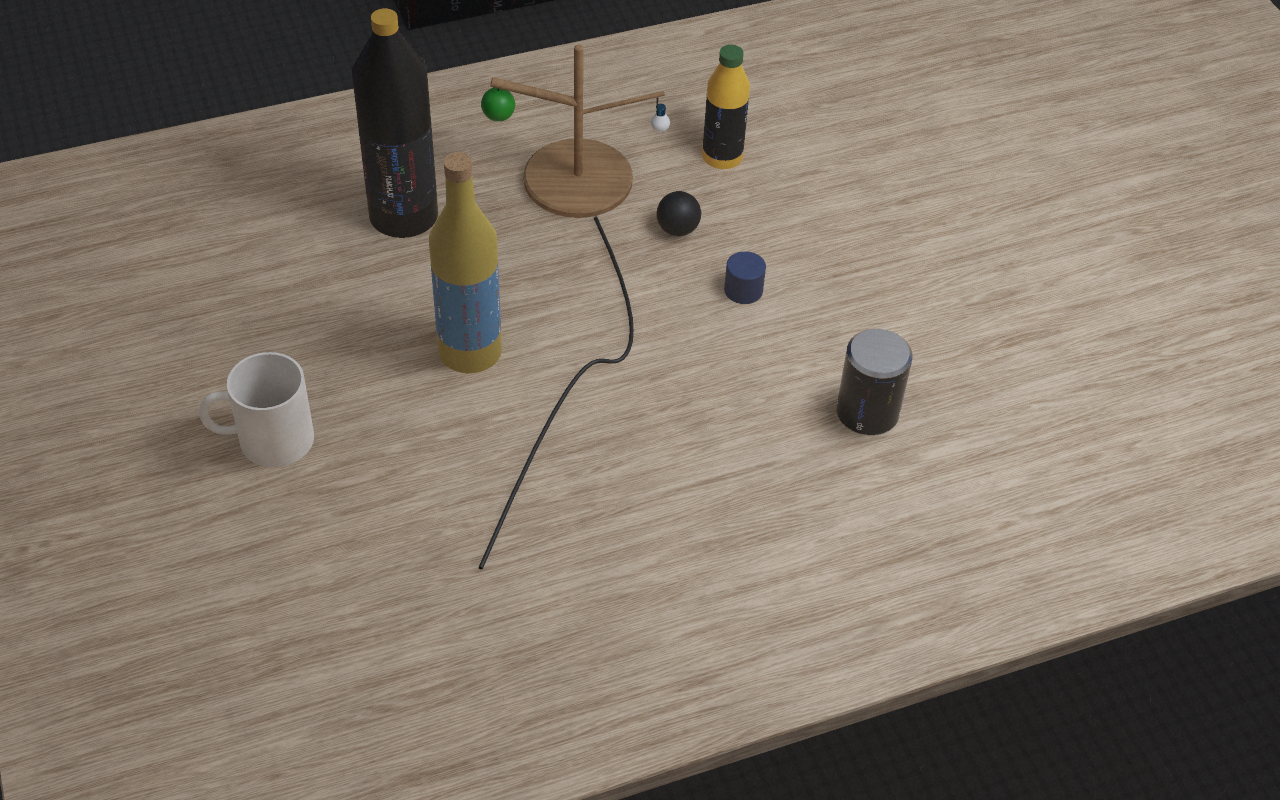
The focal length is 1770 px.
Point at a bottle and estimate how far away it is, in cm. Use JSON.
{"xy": [395, 131], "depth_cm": 209.4}
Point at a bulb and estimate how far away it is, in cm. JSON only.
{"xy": [660, 119], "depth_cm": 221.6}
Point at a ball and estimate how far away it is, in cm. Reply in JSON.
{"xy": [678, 213], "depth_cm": 220.3}
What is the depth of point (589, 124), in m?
2.378
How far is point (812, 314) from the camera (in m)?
2.166
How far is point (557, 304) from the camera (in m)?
2.164
